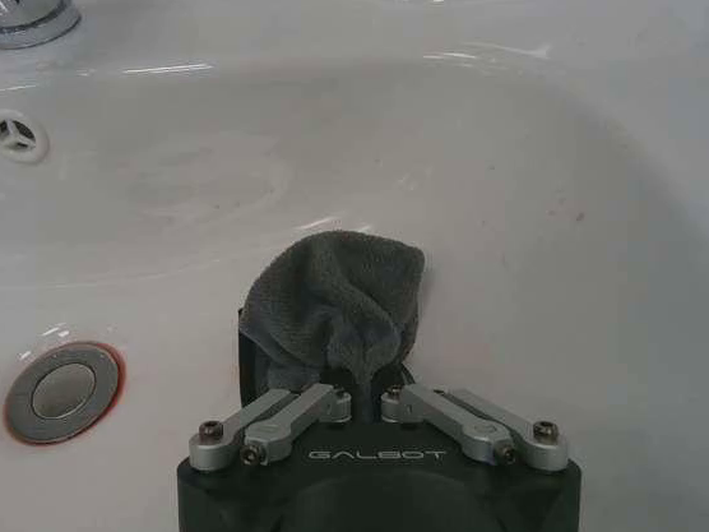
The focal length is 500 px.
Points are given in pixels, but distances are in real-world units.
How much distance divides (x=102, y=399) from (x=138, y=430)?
31 mm

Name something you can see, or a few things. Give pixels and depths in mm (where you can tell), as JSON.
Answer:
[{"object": "chrome drain", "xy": [63, 391], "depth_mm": 267}, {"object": "towel", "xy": [336, 297]}]

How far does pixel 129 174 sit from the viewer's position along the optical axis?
262 mm

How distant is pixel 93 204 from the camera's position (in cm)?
27.2

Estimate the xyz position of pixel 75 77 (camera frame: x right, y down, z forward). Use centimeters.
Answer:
(-13.6, -9.2, 23.5)

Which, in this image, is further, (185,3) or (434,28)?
(185,3)

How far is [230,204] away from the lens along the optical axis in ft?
0.903

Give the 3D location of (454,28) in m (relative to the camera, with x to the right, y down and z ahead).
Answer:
(0.048, -0.115, 0.240)

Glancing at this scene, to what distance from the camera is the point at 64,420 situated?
0.256m

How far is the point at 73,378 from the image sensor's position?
0.272 meters

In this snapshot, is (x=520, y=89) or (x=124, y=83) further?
(x=124, y=83)

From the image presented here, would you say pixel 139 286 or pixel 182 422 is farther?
pixel 139 286

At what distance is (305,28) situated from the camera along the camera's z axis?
0.823 feet

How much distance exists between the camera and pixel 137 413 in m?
0.256

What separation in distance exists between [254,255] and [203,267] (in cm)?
3.2

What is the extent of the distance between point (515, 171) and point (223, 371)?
176 mm

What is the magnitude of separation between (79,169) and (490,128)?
21.1 centimetres

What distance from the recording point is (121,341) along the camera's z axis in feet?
0.928
